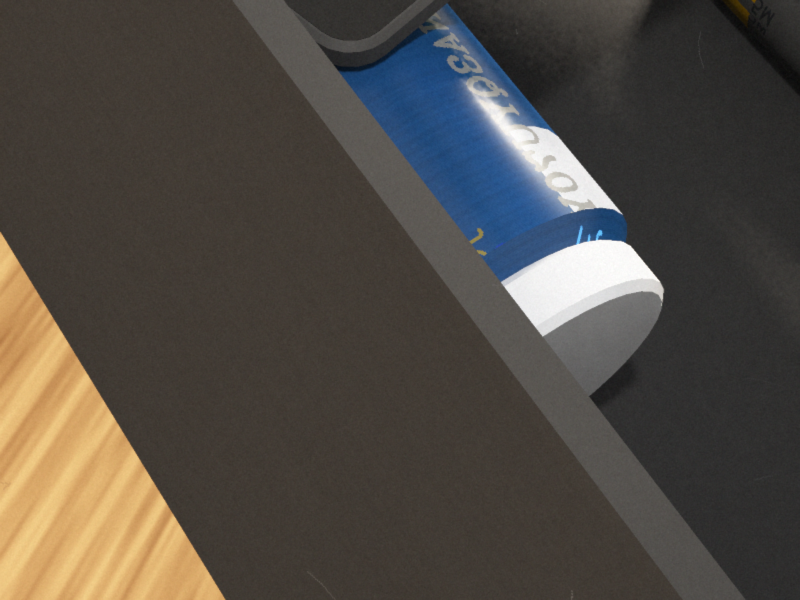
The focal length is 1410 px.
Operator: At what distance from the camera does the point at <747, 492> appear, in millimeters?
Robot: Approx. 383 millimeters
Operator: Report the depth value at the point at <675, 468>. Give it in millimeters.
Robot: Approx. 379 millimeters
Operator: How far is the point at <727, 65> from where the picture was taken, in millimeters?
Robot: Approx. 510 millimeters
